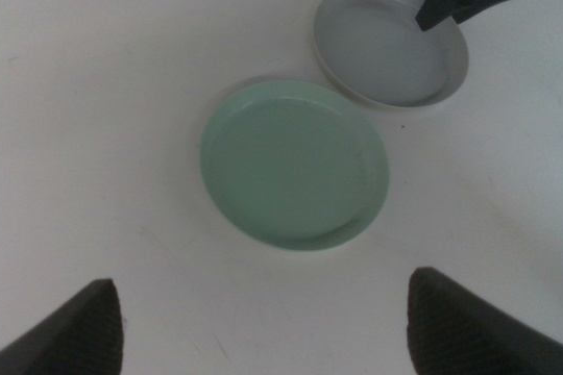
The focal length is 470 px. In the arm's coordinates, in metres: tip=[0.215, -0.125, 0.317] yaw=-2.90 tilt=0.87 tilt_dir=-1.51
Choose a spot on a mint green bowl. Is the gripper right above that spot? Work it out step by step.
Mint green bowl: pixel (295, 165)
Going straight down, the gripper lands: below the picture
Error right in the picture ≈ 0.094 m
Error up in the picture ≈ 0.209 m
Picture right, in the arm's axes = (cos(yaw), sin(yaw)) = (cos(-2.90), sin(-2.90)) = (-0.971, -0.239)
Picture up, in the arm's axes = (-sin(yaw), cos(yaw)) = (0.239, -0.971)
Move = error right · picture right + error up · picture up = 0.094 · (-0.971, -0.239) + 0.209 · (0.239, -0.971) = (-0.041, -0.225) m
Goal = tip + move = (0.215, -0.125) + (-0.041, -0.225) = (0.174, -0.350) m
Distance to move = √((-0.041)² + (-0.225)²) = 0.229 m
Lined up (within 0.02 m)? 0.229 ≥ 0.02, so no
